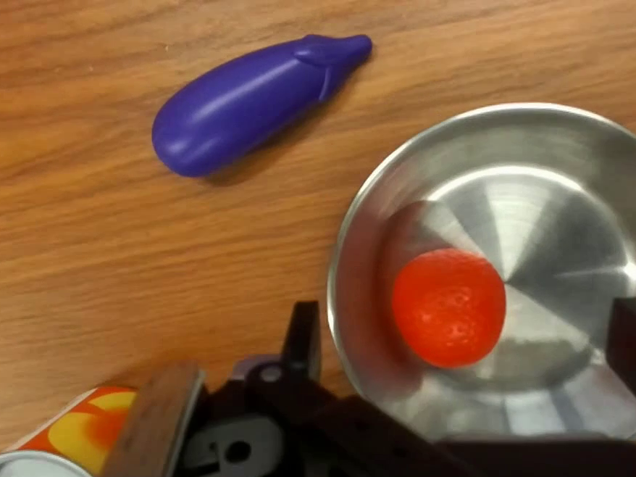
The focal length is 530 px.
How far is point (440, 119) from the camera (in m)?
0.21
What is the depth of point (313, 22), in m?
0.21
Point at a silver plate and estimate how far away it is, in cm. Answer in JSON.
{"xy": [553, 232], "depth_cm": 21.7}
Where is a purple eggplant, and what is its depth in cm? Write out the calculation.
Position in the image: (241, 109)
Endpoints: (156, 154), (362, 34)
Apparent size = √((362 − 156)² + (154 − 34)²) = 238 px
Real size ≈ 9.0 cm
Distance from the camera = focal length × real size ÷ apparent size = 530 × 9.0 ÷ 238 = 20.0 cm
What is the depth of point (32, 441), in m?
0.20
